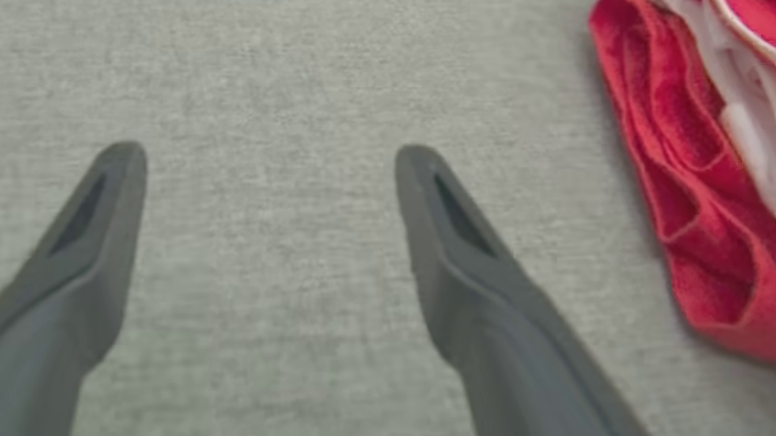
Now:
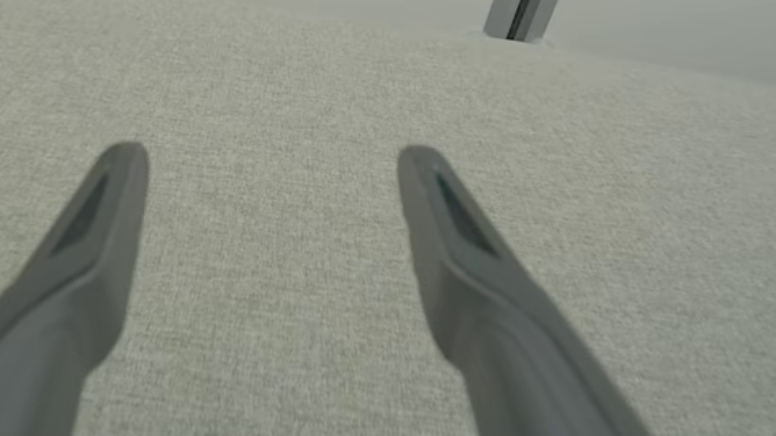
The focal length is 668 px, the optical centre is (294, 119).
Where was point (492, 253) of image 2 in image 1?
on the gripper
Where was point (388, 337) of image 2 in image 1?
out of view
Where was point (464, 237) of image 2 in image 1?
on the gripper
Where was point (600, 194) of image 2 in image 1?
out of view
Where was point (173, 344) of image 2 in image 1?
out of view
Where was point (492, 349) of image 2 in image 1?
on the gripper
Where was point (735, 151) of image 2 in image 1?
out of view
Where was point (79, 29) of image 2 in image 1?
out of view
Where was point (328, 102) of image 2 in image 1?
out of view
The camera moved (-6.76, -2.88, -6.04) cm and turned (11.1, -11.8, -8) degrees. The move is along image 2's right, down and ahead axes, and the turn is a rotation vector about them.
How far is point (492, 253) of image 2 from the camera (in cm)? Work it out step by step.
Same point in image 1: it moves with the camera, so can't triangulate
Depth by eye ≈ 8.1 cm
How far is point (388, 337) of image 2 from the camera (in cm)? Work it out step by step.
Same point in image 1: out of view, so can't triangulate
Depth by eye ≈ 20.8 cm
